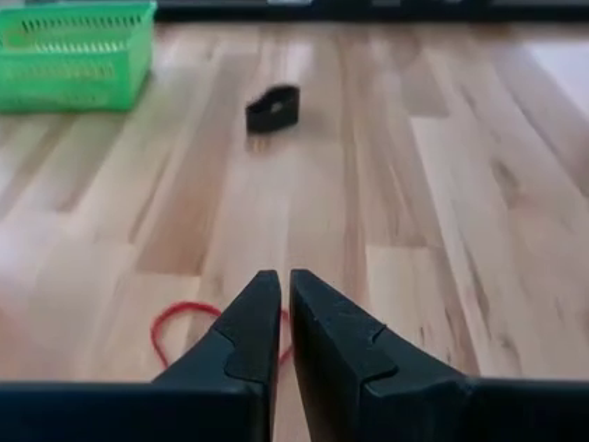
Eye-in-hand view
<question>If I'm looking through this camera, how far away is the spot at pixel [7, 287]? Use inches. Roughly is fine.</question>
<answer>About 9 inches.</answer>
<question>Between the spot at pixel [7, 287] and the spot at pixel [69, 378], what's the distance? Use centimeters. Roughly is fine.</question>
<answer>About 7 centimeters.</answer>
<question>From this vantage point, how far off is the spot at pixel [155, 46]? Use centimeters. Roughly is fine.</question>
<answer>About 46 centimeters.</answer>
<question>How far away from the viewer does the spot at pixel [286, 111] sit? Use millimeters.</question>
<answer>About 341 millimeters.</answer>
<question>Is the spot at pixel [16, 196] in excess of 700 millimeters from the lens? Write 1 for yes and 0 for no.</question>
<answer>0</answer>
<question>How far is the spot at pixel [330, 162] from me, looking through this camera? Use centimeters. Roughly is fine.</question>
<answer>About 32 centimeters.</answer>
